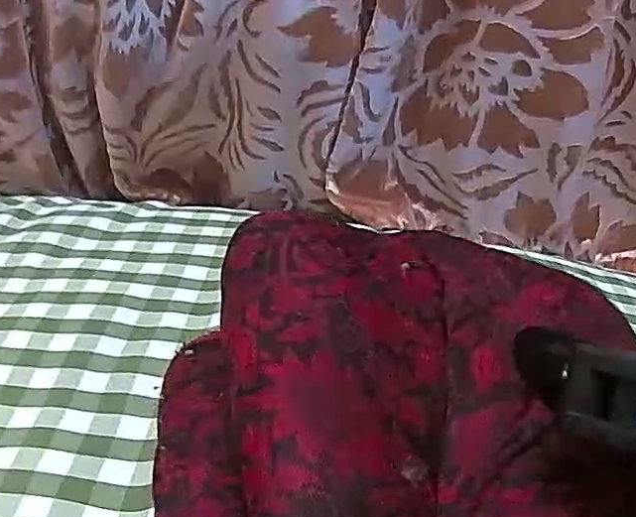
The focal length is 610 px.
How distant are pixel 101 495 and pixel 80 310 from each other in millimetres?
145

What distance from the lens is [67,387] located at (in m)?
0.283

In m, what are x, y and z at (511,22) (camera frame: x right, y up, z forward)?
(0.147, 0.189, 0.434)

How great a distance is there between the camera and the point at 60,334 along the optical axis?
0.320 m

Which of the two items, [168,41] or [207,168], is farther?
[207,168]

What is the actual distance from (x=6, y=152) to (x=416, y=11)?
1.174 feet

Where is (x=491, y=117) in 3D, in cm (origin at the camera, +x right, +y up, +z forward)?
(14.2, 12.2, 48.7)

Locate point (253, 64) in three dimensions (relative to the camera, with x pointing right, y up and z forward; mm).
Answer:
(-46, 148, 445)

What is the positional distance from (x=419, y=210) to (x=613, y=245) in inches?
7.87

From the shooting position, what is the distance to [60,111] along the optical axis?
46.9 cm

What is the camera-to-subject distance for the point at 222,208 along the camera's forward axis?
492mm

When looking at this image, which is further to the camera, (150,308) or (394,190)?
(394,190)

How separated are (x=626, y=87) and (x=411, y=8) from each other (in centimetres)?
20.7

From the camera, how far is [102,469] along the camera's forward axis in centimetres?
23.7

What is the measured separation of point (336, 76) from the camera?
1.499 ft

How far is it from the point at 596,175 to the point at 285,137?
0.285 metres

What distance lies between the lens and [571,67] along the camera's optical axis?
443 mm

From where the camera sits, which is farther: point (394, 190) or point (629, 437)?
point (394, 190)

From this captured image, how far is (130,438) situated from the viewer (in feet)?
0.842

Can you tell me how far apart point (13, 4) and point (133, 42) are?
0.107 meters

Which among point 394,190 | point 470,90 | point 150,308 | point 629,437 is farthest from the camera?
point 394,190

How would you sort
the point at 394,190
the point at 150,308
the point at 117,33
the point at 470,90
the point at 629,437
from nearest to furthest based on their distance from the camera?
1. the point at 629,437
2. the point at 150,308
3. the point at 117,33
4. the point at 470,90
5. the point at 394,190

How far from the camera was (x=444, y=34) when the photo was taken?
0.470m
